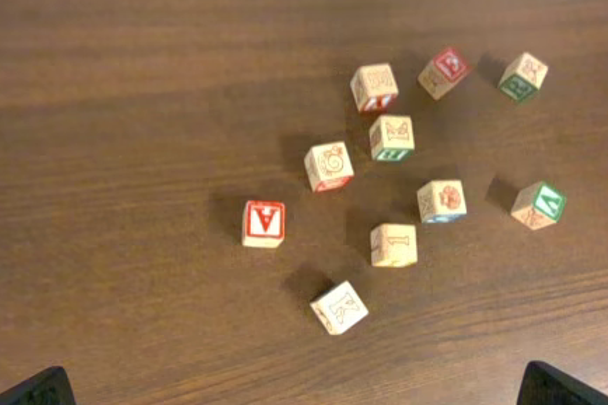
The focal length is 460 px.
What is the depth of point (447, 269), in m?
0.414
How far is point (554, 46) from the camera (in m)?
0.513
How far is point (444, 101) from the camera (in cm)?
46.1
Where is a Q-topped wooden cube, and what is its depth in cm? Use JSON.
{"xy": [374, 87], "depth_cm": 41.0}
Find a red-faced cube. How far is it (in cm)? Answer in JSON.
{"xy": [265, 213], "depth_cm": 35.8}
